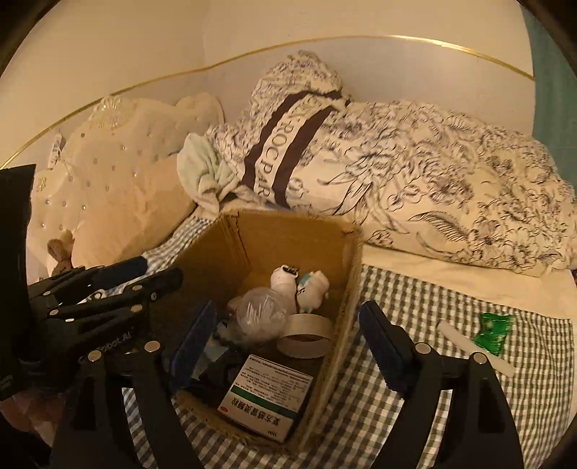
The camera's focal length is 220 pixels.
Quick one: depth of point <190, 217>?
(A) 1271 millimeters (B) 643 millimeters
(B) 643 millimeters

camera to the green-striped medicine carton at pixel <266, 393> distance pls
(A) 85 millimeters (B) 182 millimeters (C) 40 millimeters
(B) 182 millimeters

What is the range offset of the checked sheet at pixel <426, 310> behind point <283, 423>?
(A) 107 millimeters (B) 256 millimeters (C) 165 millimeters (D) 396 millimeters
(C) 165 millimeters

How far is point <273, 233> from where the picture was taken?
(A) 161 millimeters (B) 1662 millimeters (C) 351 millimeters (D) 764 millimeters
(C) 351 millimeters

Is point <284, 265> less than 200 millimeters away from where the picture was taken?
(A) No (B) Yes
(A) No

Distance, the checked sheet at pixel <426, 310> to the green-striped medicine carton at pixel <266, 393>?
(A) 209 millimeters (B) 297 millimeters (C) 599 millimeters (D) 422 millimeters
(B) 297 millimeters

